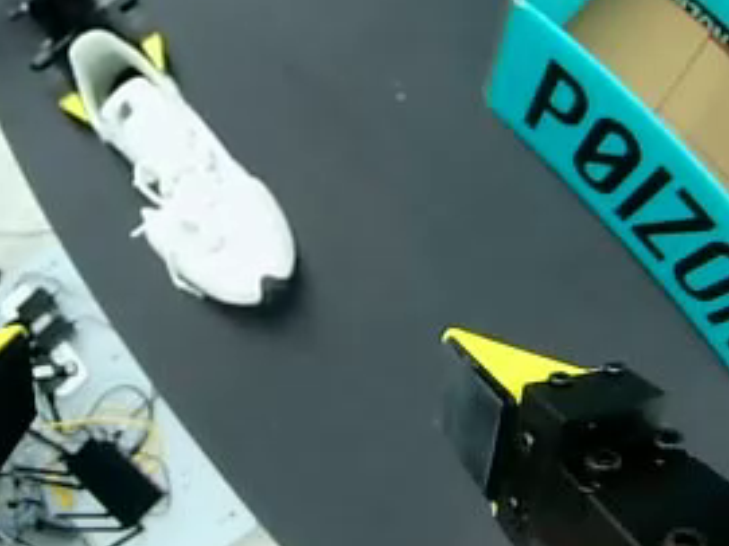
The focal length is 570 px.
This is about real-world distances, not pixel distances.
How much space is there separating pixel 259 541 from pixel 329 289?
2.891 feet

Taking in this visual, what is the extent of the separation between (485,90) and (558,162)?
10.7 centimetres

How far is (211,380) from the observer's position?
0.488 meters

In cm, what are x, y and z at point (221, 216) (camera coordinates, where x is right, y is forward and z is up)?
(-11.2, 43.8, 4.4)

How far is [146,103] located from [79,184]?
0.170 meters

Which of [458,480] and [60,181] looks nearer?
[458,480]

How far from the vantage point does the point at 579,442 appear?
8.3 cm

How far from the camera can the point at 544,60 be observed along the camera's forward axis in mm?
412

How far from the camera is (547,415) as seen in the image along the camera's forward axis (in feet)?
0.290

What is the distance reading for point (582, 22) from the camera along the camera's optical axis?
547 millimetres

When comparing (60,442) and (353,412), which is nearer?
(353,412)

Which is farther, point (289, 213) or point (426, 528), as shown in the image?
point (289, 213)

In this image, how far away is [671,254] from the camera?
0.448 m

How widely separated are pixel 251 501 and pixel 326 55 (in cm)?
43.8

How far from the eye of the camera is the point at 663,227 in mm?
435

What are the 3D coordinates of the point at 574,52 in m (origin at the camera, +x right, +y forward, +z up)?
(0.160, 0.377, 0.149)

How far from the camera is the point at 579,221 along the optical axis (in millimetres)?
510

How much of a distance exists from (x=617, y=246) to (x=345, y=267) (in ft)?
0.844

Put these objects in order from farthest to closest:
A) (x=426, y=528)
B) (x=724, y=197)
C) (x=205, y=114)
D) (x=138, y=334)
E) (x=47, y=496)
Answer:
(x=47, y=496)
(x=205, y=114)
(x=138, y=334)
(x=426, y=528)
(x=724, y=197)

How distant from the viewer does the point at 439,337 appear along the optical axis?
1.616 ft

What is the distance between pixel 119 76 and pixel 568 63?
1.378ft

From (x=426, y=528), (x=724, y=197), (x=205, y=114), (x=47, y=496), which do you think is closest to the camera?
(x=724, y=197)

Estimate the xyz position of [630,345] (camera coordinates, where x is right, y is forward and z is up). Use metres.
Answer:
(0.247, 0.485, -0.078)
